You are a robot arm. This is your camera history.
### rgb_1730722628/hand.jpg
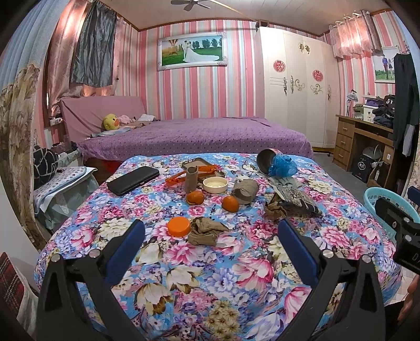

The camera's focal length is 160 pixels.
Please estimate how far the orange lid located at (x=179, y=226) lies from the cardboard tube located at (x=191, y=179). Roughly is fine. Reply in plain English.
The 3D distance between the orange lid located at (x=179, y=226) and the cardboard tube located at (x=191, y=179) comes to 14 centimetres.

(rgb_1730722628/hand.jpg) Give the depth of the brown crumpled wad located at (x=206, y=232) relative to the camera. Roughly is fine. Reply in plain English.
The distance between the lens and the brown crumpled wad located at (x=206, y=232) is 22 centimetres.

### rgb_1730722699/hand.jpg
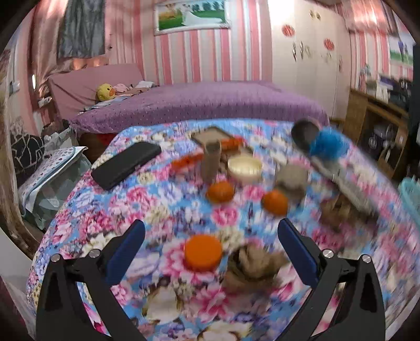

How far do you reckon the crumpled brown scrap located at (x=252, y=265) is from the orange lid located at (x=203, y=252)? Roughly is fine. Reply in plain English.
The real-world distance between the crumpled brown scrap located at (x=252, y=265) and the orange lid located at (x=203, y=252) is approximately 6 centimetres.

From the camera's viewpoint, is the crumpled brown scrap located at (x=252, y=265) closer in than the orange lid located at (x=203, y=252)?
yes

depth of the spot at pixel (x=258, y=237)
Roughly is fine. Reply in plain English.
The camera depth at the spot at pixel (x=258, y=237) is 17 centimetres.

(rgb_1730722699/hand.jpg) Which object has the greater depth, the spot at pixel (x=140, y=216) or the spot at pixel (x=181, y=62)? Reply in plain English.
Seen from the camera, of the spot at pixel (x=140, y=216) and the spot at pixel (x=181, y=62) the further one is the spot at pixel (x=181, y=62).

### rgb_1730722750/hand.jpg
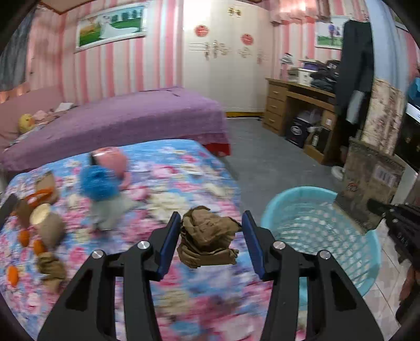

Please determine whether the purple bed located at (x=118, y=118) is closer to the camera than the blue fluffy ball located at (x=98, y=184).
no

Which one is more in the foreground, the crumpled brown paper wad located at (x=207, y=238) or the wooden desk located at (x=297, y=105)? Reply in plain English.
For the crumpled brown paper wad located at (x=207, y=238) versus the wooden desk located at (x=297, y=105), closer to the camera is the crumpled brown paper wad.

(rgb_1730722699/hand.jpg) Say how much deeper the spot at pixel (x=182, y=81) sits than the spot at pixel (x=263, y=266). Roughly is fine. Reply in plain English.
The additional distance from the camera to the spot at pixel (x=182, y=81), beyond the spot at pixel (x=263, y=266), is 245 centimetres.

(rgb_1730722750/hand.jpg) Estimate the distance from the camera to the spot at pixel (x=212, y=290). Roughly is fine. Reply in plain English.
Along the camera's viewing axis, the spot at pixel (x=212, y=290) is 14 centimetres out.

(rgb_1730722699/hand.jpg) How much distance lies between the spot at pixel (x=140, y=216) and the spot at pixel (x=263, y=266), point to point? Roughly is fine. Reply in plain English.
Measured in 3D, the distance from the spot at pixel (x=140, y=216) to the spot at pixel (x=263, y=266) is 17 centimetres.

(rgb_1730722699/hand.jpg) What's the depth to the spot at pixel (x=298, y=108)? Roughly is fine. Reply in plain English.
Looking through the camera, the spot at pixel (x=298, y=108) is about 89 centimetres away.

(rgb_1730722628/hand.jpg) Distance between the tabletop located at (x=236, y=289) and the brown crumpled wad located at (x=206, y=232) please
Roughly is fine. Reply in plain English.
The actual distance between the tabletop located at (x=236, y=289) and the brown crumpled wad located at (x=206, y=232) is close to 9 centimetres.

